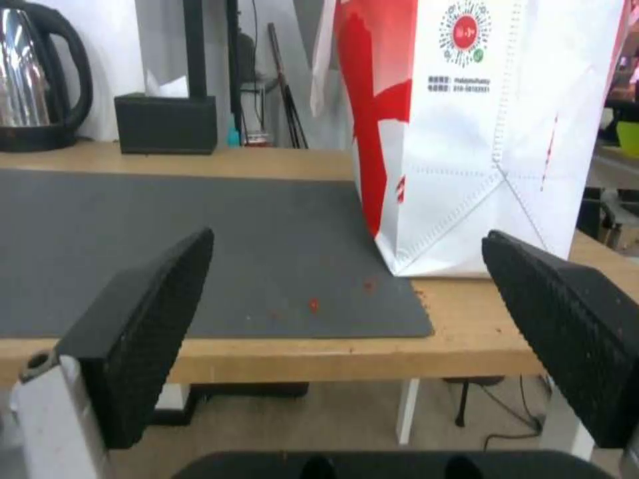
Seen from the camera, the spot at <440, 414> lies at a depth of 126.7 cm.
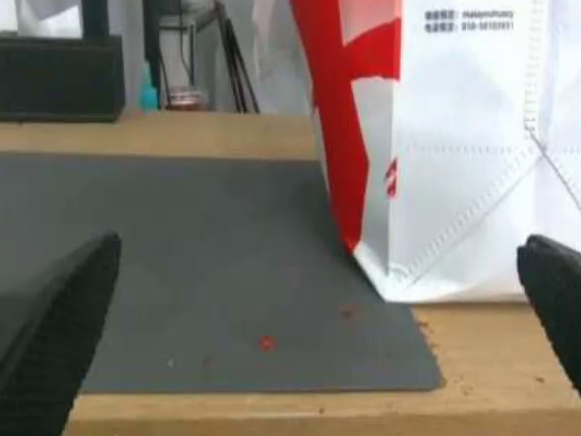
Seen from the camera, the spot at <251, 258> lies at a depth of 40.6 cm.
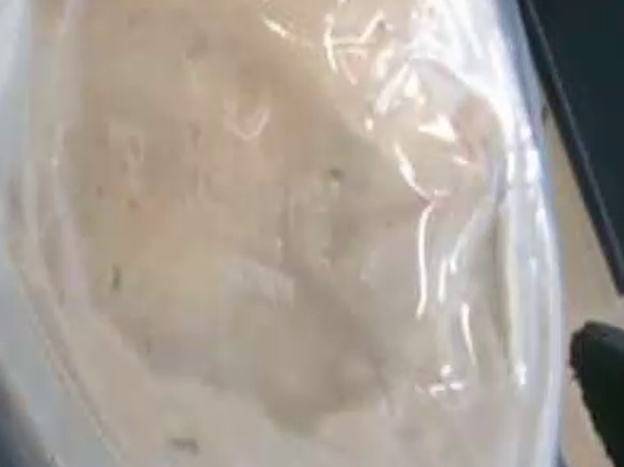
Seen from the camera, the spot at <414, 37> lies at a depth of 20.0 cm.
